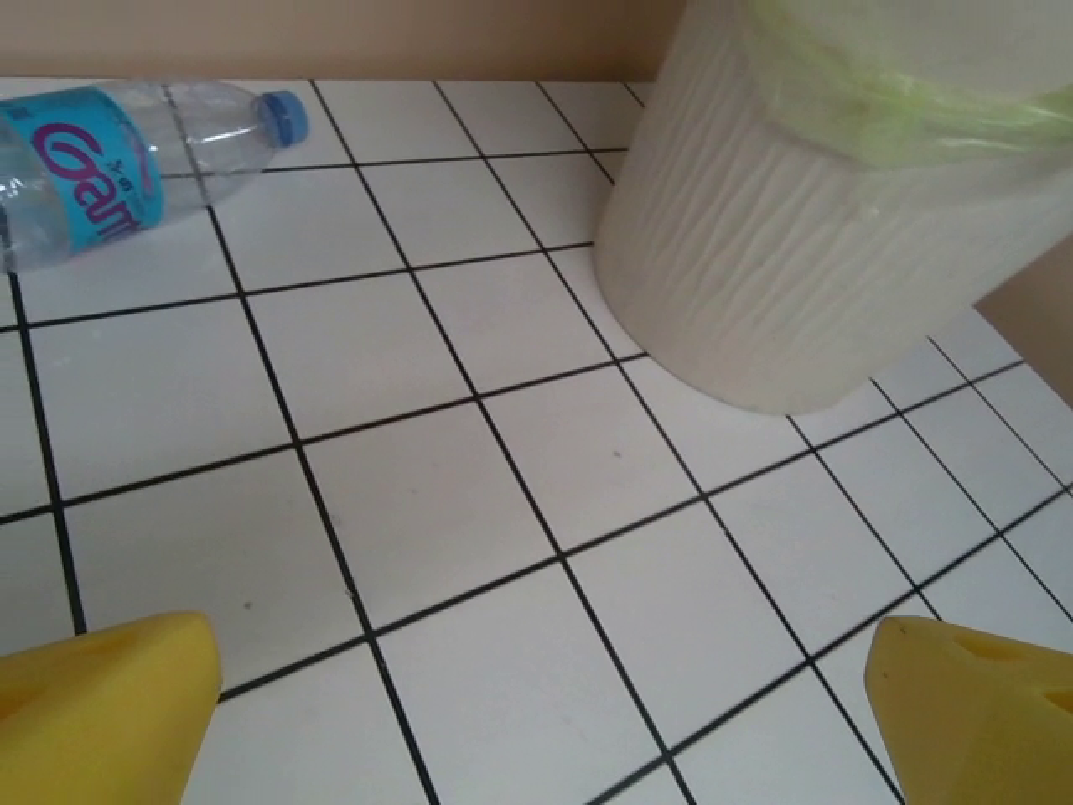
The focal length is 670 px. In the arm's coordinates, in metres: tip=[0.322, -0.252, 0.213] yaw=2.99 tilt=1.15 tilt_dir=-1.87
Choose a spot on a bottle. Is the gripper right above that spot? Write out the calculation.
Bottle: pixel (118, 160)
Going straight down, the gripper lands: below the image
Offset right in the image ≈ -0.164 m
Offset up in the image ≈ 0.250 m
Image right, in the arm's axes = (cos(yaw), sin(yaw)) = (cos(2.99), sin(2.99)) = (-0.989, 0.151)
Image up, in the arm's axes = (-sin(yaw), cos(yaw)) = (-0.151, -0.989)
Move = offset right · image right + offset up · image up = -0.164 · (-0.989, 0.151) + 0.250 · (-0.151, -0.989) = (0.124, -0.272) m
Target = tip + move = (0.322, -0.252) + (0.124, -0.272) = (0.446, -0.524) m
Length of the move = √(0.124² + (-0.272)²) = 0.299 m
Lined up (within 0.02 m)? 0.299 ≥ 0.02, so no
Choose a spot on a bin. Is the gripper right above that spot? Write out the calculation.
Bin: pixel (803, 218)
Going straight down, the gripper lands: below the image
Offset right in the image ≈ 0.149 m
Offset up in the image ≈ 0.231 m
Image right, in the arm's axes = (cos(yaw), sin(yaw)) = (cos(2.99), sin(2.99)) = (-0.989, 0.151)
Image up, in the arm's axes = (-sin(yaw), cos(yaw)) = (-0.151, -0.989)
Move = offset right · image right + offset up · image up = 0.149 · (-0.989, 0.151) + 0.231 · (-0.151, -0.989) = (-0.182, -0.206) m
Target = tip + move = (0.322, -0.252) + (-0.182, -0.206) = (0.140, -0.458) m
Length of the move = √((-0.182)² + (-0.206)²) = 0.275 m
Lined up (within 0.02 m)? 0.275 ≥ 0.02, so no
